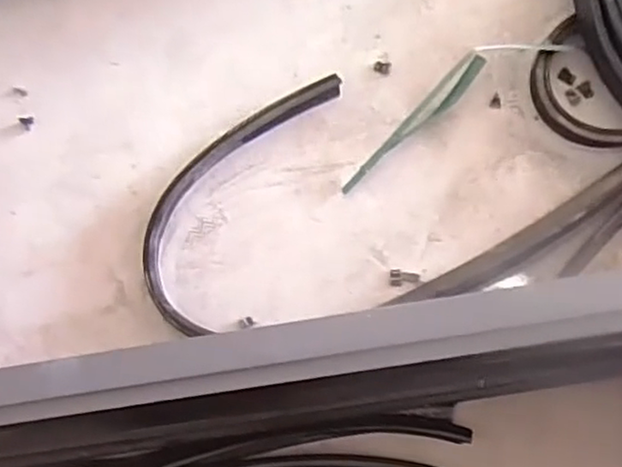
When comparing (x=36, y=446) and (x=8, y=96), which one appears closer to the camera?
(x=36, y=446)

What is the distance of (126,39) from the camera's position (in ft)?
2.604

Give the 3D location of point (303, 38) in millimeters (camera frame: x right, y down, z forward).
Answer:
(-12, -209, 792)

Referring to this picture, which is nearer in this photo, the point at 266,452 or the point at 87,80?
the point at 266,452

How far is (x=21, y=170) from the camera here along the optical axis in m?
0.755

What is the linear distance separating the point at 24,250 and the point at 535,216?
561mm

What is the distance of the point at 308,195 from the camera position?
750 millimetres

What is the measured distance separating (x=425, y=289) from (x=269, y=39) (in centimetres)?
32.4

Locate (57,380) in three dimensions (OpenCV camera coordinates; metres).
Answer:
(-0.157, 0.091, 0.399)

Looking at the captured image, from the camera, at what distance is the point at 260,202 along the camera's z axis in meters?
0.754

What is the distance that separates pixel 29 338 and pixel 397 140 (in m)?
0.456

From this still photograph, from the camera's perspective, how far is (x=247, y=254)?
74.5 centimetres

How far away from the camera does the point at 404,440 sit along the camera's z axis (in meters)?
0.683

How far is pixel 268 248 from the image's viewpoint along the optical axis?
2.447 ft

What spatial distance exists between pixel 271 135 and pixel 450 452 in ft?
1.261

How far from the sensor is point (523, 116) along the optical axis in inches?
30.36

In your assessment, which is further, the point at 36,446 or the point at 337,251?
the point at 337,251

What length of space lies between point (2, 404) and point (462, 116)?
55.2cm

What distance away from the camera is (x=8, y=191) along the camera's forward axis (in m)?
0.749

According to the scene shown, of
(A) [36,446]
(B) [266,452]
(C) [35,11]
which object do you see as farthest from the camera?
(C) [35,11]

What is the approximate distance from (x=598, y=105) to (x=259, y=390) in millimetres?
518

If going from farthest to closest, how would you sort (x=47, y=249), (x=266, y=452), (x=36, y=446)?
(x=47, y=249) → (x=266, y=452) → (x=36, y=446)

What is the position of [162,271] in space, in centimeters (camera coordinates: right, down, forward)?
(-16.2, 4.3, 72.4)
